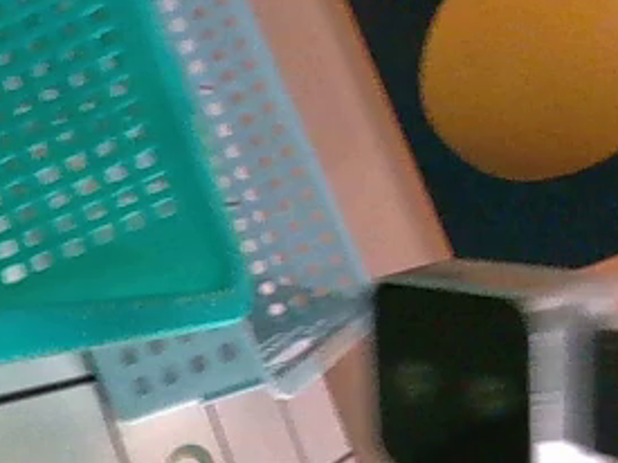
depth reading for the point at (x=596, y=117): 69.0 cm
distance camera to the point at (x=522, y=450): 16.3 cm
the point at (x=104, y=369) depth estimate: 39.9 cm
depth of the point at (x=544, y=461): 16.3 cm
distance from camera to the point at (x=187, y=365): 38.4 cm
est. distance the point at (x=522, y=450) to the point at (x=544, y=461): 0.4 cm
